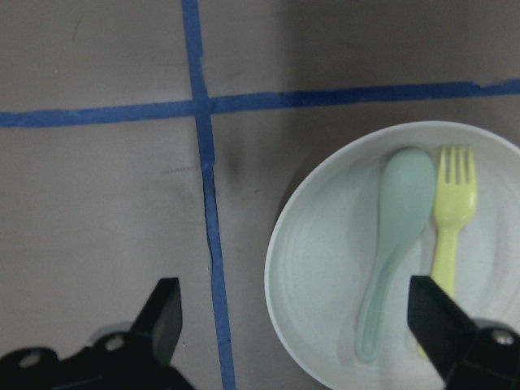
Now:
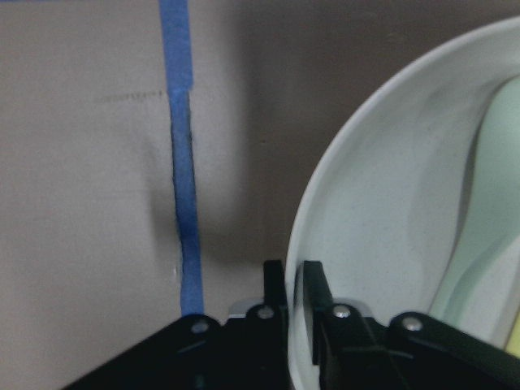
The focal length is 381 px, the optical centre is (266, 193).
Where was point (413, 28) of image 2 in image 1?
[342, 123]
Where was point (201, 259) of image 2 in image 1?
[222, 261]
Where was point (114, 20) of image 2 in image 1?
[171, 129]
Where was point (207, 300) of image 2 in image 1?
[227, 286]
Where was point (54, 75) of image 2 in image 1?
[137, 160]
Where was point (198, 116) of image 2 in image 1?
[218, 178]
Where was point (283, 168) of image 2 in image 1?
[269, 206]
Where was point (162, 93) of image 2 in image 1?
[197, 166]
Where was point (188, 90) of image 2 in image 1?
[212, 164]
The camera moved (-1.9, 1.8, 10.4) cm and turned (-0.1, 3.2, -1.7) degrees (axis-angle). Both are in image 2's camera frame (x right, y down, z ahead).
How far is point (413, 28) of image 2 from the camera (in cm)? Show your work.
Same point in image 1: (342, 123)
Lens distortion: small
With the camera's turn undone = (342, 123) rotated by (0.1, -3.2, 1.7) degrees = (322, 125)
Shift in y = 125 - 28 = 97 px
Pixels from centre = 125 - 193 = -68 px
Depth = (focal length · move down - pixels from centre · move ahead) / shift = (381 · 1.8 - (-68) · 10.4) / 97 = (685.8 - (-707.2)) / 97 = 1393 / 97 = 14.4 cm
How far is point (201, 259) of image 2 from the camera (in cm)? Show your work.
Same point in image 1: (222, 261)
Lens distortion: small
With the camera's turn undone = (222, 261) rotated by (0.1, -3.2, 1.7) degrees = (198, 259)
Shift in x = 198 - 201 = -3 px, too small to triangulate
Depth by eye ≈ 16.1 cm
